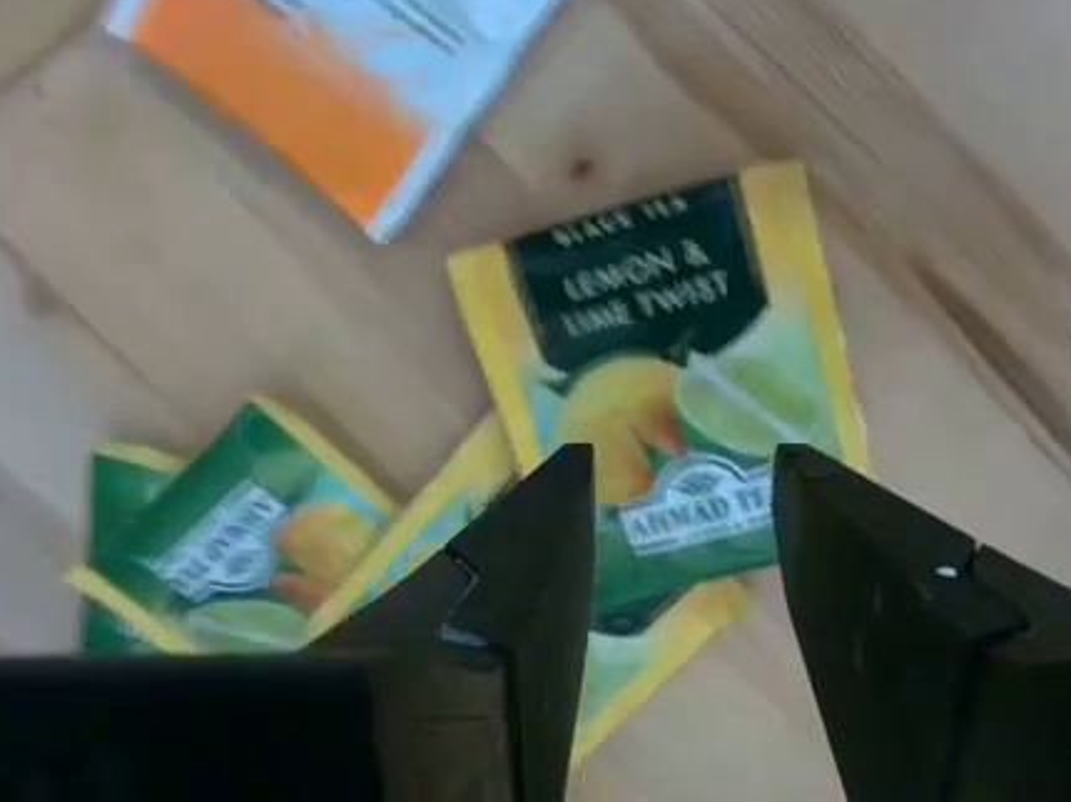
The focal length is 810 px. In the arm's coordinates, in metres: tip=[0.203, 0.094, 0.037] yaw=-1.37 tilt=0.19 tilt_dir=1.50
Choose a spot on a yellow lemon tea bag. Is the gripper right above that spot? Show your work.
Yellow lemon tea bag: pixel (666, 407)
Spot straight below the gripper: (723, 388)
Error right in the image ~ -0.010 m
Error up in the image ~ -0.004 m
Image right, in the arm's axes = (cos(yaw), sin(yaw)) = (cos(-1.37), sin(-1.37)) = (0.199, -0.980)
Image up, in the arm's axes = (-sin(yaw), cos(yaw)) = (0.980, 0.199)
Move = error right * image right + error up * image up = -0.010 * (0.199, -0.980) + (-0.004) * (0.980, 0.199) = (-0.006, 0.009) m
New position = tip + move = (0.203, 0.094) + (-0.006, 0.009) = (0.197, 0.103) m
Distance to move = sqrt((-0.006)**2 + 0.009**2) = 0.011 m
Lined up (within 0.02 m)? 0.011 < 0.02, so yes
